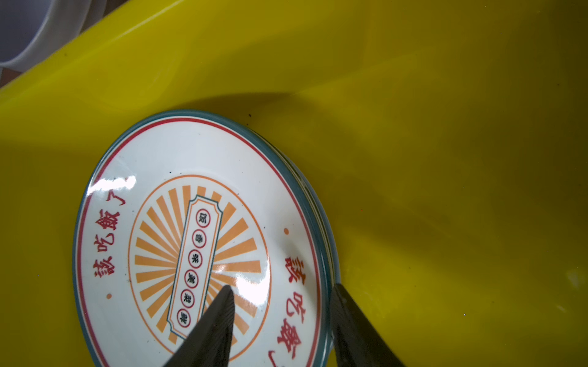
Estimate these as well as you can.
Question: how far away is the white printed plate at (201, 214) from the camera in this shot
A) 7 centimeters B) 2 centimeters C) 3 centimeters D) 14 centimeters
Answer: D)

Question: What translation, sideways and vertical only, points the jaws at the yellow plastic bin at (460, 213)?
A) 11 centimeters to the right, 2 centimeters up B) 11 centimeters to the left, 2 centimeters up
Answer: A)

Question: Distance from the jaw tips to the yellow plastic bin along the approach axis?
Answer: 4 centimeters.

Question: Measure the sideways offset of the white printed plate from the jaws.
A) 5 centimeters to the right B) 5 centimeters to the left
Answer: B)

